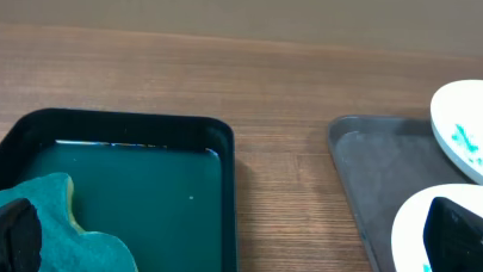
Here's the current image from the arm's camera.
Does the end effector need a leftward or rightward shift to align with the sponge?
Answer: left
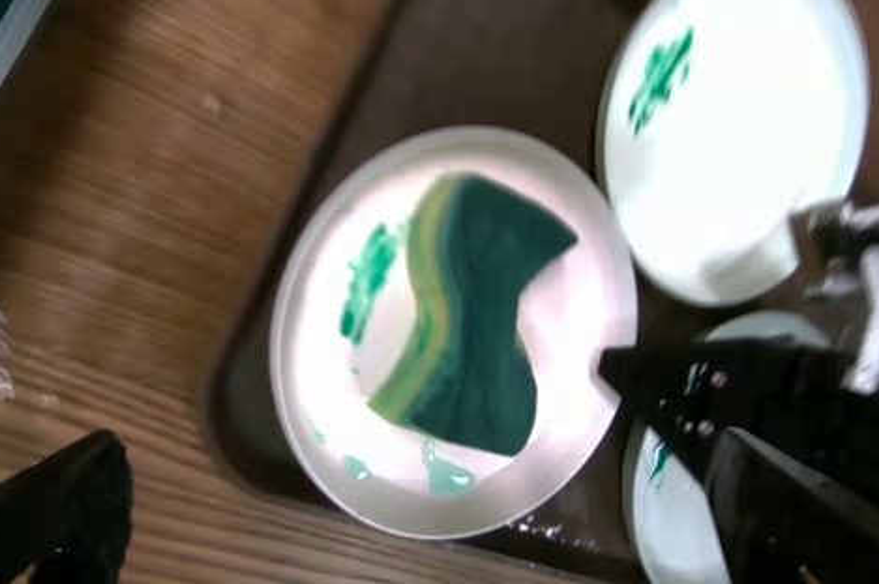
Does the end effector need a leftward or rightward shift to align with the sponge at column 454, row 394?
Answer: right
